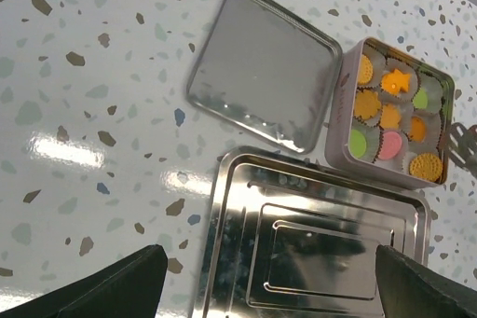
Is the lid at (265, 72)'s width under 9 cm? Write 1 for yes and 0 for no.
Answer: 0
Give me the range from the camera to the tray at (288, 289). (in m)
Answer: 0.472 m
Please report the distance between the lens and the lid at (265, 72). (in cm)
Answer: 48.9 cm
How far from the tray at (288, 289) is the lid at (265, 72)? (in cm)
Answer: 29.0 cm
